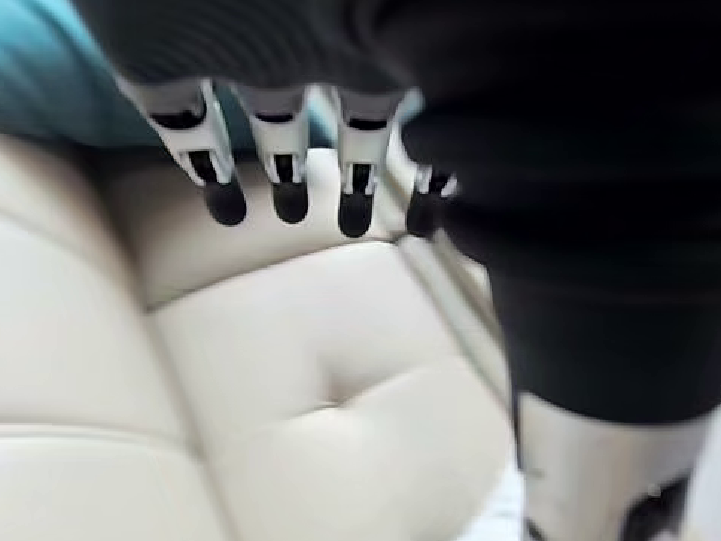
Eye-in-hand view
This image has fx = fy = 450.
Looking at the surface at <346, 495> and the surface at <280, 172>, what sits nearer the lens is the surface at <280, 172>.
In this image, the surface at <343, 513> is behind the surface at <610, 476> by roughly 32.1 cm.
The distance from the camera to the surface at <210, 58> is 7.2 cm.
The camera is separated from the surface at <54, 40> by 38.2 cm.
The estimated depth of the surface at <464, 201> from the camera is 6.4 cm.
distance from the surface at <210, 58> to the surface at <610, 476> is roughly 8.8 cm
